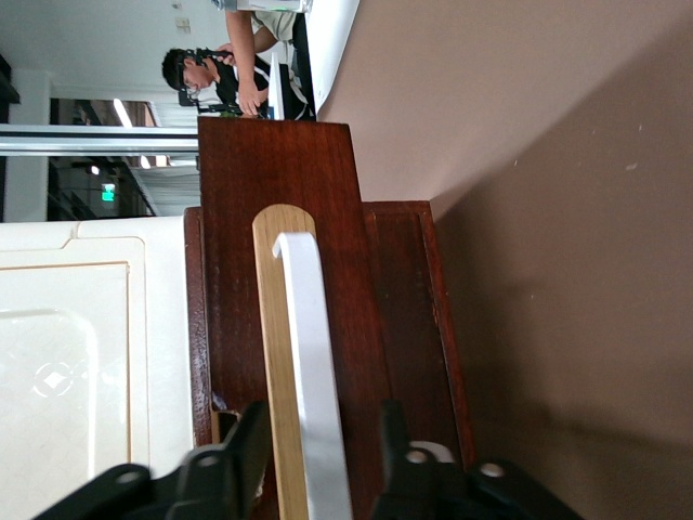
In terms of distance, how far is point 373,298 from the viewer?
20.0 cm

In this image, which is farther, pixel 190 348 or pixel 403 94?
pixel 403 94

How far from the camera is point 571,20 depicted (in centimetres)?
20.0

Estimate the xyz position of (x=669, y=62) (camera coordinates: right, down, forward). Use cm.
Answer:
(12.0, -7.7, 15.8)

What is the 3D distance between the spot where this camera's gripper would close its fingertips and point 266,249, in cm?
6.6

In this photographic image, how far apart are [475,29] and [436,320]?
0.703 ft

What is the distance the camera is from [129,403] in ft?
0.944

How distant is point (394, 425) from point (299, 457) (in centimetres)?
4.6

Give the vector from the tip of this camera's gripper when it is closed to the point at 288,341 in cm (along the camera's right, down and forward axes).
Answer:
(-1.2, -2.2, 0.3)

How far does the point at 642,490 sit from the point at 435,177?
0.811 ft

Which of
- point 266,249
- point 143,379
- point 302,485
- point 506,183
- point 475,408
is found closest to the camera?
point 302,485

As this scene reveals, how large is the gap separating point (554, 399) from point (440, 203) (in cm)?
17.4

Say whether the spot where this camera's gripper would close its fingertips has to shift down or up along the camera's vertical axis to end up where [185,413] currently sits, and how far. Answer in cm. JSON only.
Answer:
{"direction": "down", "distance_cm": 5.1}

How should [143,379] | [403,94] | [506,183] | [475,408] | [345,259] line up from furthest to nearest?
[403,94]
[475,408]
[143,379]
[506,183]
[345,259]

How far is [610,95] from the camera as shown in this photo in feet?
0.598

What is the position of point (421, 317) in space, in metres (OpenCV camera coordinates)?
(0.059, 0.043, 0.345)

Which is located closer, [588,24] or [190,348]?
[588,24]

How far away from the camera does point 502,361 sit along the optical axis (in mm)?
276

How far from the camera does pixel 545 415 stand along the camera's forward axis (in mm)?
239

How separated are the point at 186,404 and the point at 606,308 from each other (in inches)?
10.50

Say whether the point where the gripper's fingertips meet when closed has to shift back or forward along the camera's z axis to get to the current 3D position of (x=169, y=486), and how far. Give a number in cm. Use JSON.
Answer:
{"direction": "back", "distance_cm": 5.4}

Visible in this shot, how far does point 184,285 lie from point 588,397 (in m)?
0.268

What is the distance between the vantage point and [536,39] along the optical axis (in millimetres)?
223

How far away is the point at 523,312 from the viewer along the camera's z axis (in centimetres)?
25.1

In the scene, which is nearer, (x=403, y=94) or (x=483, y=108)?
(x=483, y=108)

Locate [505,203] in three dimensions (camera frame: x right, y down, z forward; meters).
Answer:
(0.097, -0.039, 0.261)

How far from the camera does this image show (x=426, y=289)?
1.152ft
